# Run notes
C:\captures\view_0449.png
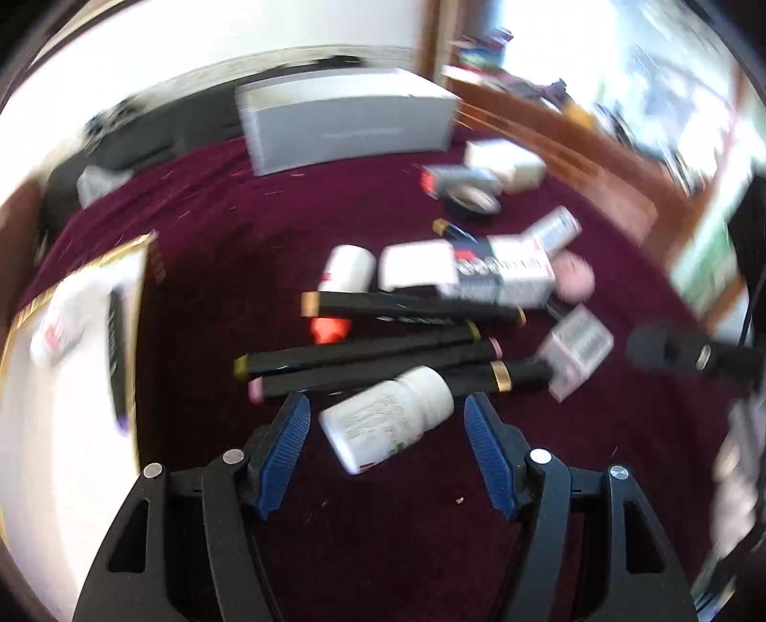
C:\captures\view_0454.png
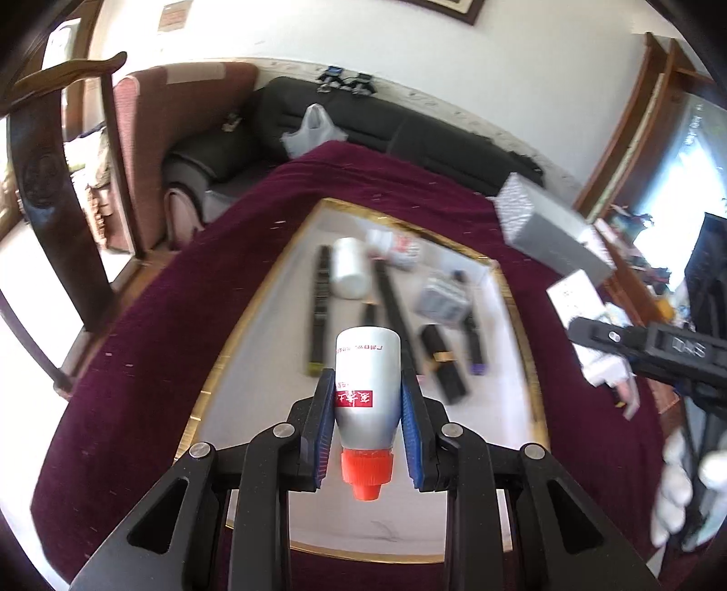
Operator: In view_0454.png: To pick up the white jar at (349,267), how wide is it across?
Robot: Probably around 0.035 m.
